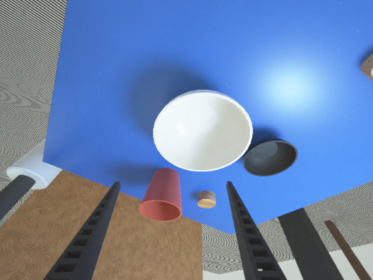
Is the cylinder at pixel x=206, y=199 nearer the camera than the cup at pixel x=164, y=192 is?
No.
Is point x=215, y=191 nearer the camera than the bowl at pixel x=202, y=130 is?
No.
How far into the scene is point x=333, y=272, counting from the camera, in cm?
140.9 centimeters.
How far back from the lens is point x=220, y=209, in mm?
467 millimeters.
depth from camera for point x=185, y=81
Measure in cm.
23.0 centimeters.
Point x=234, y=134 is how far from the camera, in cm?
25.4 centimeters.
